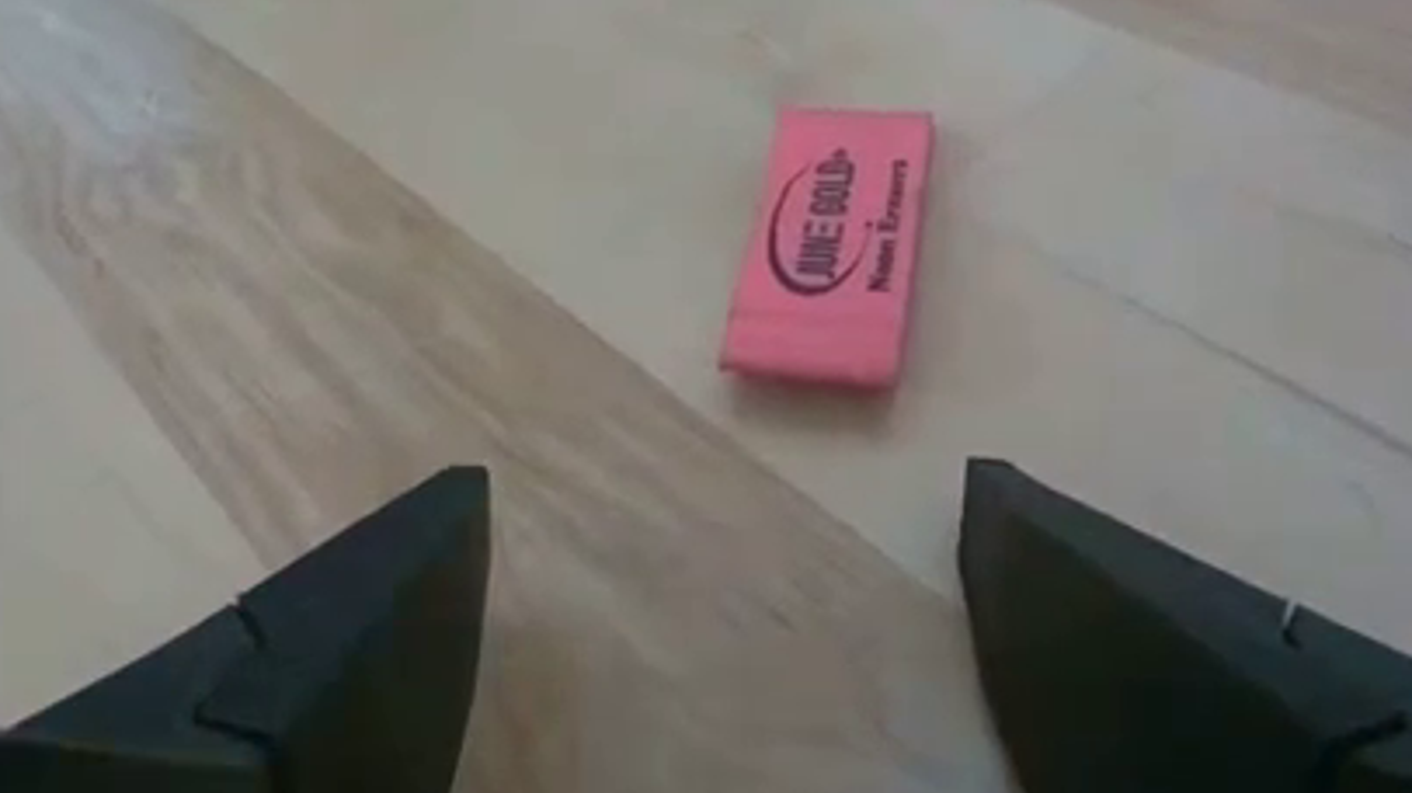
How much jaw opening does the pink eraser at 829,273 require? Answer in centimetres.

Probably around 1.7 cm.

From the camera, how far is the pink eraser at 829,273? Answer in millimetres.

It's roughly 118 mm from the lens.

